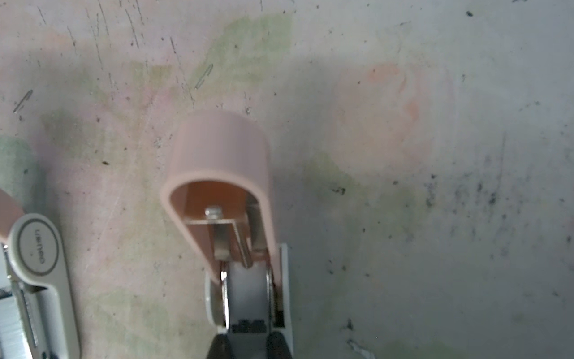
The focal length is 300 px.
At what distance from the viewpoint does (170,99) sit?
12.8 cm

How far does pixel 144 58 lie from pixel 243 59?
0.149ft

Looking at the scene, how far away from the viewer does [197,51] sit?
13.0 centimetres

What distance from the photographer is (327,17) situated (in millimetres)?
135

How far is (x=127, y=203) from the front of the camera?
122 millimetres

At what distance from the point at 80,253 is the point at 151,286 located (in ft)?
0.112

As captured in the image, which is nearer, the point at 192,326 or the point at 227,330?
the point at 227,330

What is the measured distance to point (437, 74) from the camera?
13.4cm

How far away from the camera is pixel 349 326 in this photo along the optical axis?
4.77 inches

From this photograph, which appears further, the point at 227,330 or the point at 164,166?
the point at 164,166

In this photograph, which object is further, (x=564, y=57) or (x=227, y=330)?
(x=564, y=57)

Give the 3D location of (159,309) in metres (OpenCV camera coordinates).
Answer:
(-0.053, 0.050, 0.118)

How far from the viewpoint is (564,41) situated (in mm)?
138

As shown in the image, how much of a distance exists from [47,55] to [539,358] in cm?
23.3

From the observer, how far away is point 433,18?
136 millimetres

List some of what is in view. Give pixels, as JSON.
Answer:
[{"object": "open pink-and-white stapler", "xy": [221, 154]}]

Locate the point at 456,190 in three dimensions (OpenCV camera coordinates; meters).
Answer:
(0.064, 0.004, 0.129)

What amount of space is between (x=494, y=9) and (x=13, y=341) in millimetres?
225
